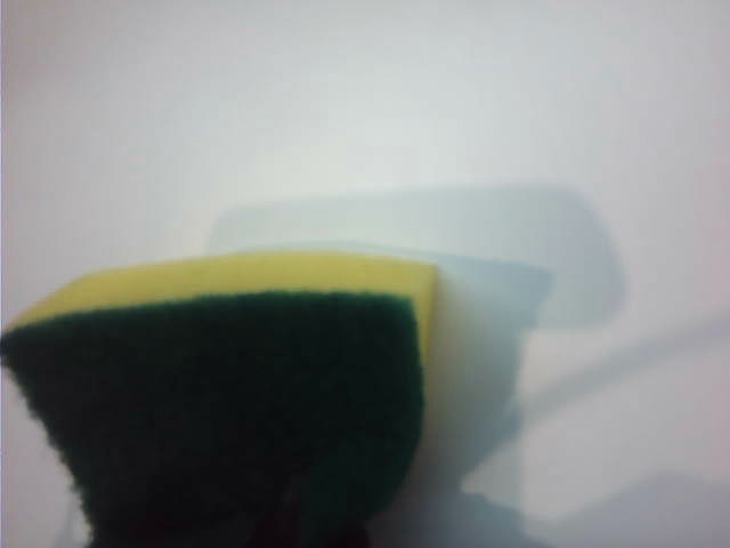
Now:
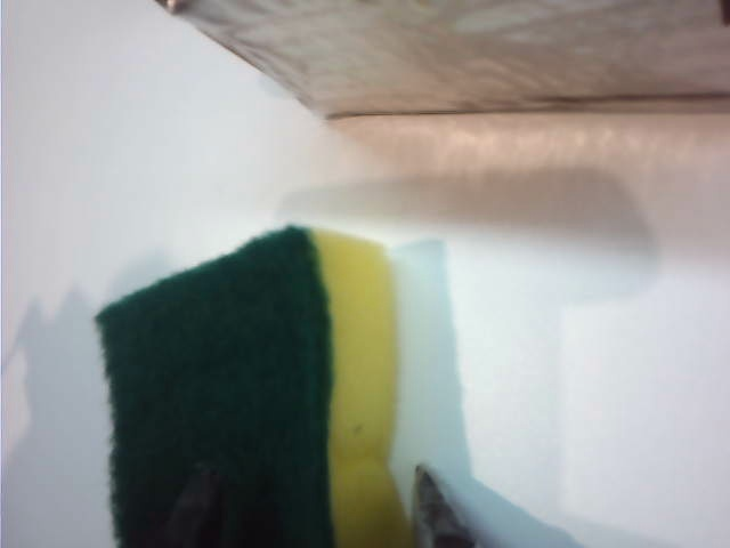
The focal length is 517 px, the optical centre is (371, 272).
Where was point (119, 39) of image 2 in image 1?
out of view
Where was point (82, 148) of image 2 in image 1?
out of view
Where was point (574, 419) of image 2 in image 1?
out of view
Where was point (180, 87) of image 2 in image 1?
out of view
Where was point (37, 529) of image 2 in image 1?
out of view
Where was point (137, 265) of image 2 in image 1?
out of view
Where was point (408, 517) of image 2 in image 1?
out of view
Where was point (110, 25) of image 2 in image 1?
out of view
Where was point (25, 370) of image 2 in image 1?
out of view
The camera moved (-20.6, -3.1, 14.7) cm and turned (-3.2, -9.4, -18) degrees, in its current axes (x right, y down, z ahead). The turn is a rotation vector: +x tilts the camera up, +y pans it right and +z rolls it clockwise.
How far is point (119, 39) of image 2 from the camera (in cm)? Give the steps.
Same point in image 1: out of view, so can't triangulate
Depth ≈ 19.2 cm
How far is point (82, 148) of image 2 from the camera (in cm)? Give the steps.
Same point in image 1: out of view, so can't triangulate
Depth ≈ 19.8 cm
